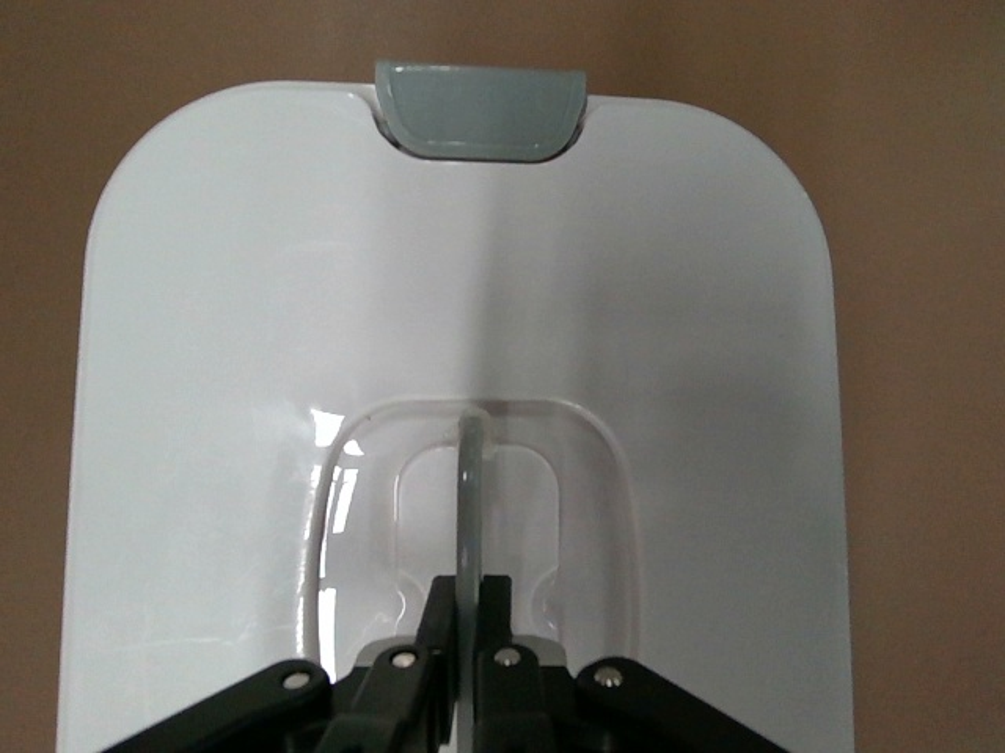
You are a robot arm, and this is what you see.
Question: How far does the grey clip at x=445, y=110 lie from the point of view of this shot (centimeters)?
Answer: 19.6 centimeters.

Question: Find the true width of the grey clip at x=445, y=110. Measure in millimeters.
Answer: 28 millimeters.

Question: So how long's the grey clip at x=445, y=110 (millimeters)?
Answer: 63 millimeters.

